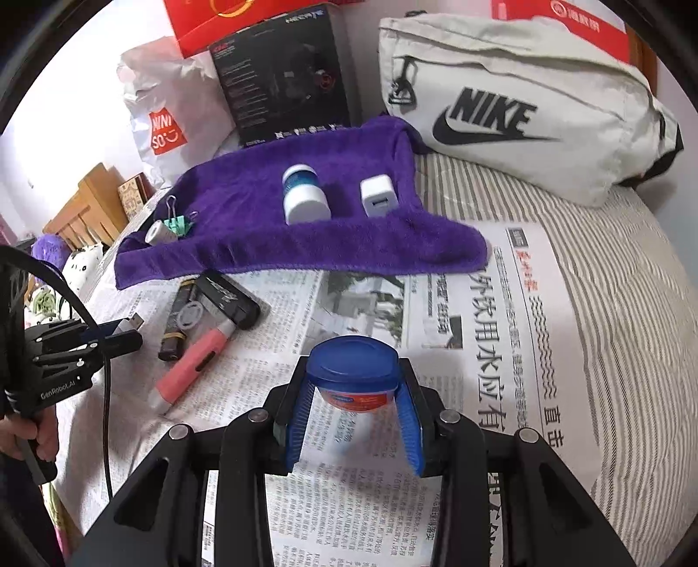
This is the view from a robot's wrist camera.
**Pixel (x=550, y=295) is how far from the camera?
[A] 0.087 meters
[B] 0.143 meters
[C] 0.389 meters
[D] 0.236 meters**
B

**distance from camera to pixel (x=497, y=100)?
[A] 0.657 meters
[B] 0.099 meters
[C] 0.186 meters
[D] 0.349 meters**
C

**What's the camera depth reading for pixel (x=524, y=433)?
[A] 0.177 meters
[B] 0.107 meters
[C] 0.064 meters**
C

**whats closer to the camera the blue-lidded jar at (x=352, y=370) or pixel (x=532, y=169)
[A] pixel (x=532, y=169)
[B] the blue-lidded jar at (x=352, y=370)**
B

**Which one is farther, camera-wise: pixel (x=481, y=126) or pixel (x=333, y=230)?
[A] pixel (x=333, y=230)
[B] pixel (x=481, y=126)**
B

**What depth does the camera see pixel (x=398, y=197) at?
[A] 0.094 meters
[B] 0.045 meters
[C] 0.194 meters
[D] 0.022 meters**
C

